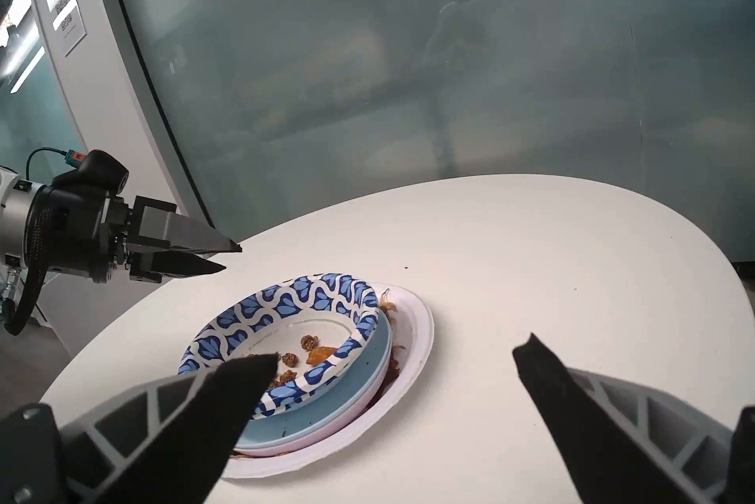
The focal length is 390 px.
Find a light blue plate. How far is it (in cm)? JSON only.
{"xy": [285, 427], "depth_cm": 25.8}
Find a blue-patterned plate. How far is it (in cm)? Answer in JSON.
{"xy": [330, 306], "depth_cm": 39.4}
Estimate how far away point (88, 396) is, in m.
0.437
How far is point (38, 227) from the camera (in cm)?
26.3
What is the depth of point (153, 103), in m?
1.225
